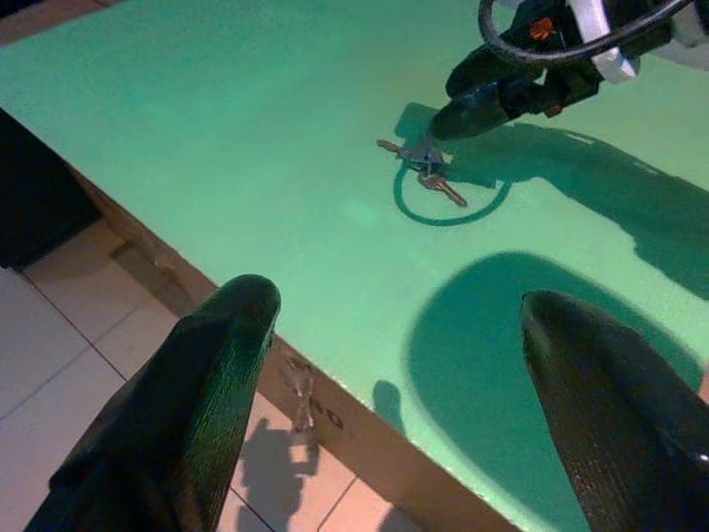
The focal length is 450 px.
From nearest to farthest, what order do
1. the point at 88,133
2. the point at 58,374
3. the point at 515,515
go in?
the point at 515,515 → the point at 88,133 → the point at 58,374

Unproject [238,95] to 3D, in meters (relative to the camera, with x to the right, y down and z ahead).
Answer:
(-0.099, -0.142, 0.367)

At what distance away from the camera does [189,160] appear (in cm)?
32.2

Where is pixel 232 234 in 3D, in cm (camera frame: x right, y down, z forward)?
(-8.0, -2.1, 28.1)

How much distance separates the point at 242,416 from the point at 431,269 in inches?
7.76

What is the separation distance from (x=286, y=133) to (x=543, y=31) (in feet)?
0.63

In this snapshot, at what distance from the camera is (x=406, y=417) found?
0.22 m

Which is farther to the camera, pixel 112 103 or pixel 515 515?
pixel 112 103

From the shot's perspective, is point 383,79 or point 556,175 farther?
point 383,79

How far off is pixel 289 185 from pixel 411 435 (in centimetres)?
17.9

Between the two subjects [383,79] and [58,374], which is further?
[58,374]

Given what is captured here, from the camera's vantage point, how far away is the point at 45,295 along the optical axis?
0.84 m

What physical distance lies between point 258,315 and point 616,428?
0.207 feet

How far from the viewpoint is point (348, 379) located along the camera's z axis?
0.23 meters

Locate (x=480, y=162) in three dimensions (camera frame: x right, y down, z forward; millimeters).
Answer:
(86, -76, 319)

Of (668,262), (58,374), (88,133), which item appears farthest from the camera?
(58,374)

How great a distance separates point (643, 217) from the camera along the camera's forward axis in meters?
0.29

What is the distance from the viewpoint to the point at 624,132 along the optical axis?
33.9 cm

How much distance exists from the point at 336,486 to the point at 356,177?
0.56 metres

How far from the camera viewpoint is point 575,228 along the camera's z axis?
0.935ft

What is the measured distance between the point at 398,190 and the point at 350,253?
0.06m

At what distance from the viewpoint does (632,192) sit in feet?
1.00

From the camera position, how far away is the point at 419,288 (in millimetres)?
260
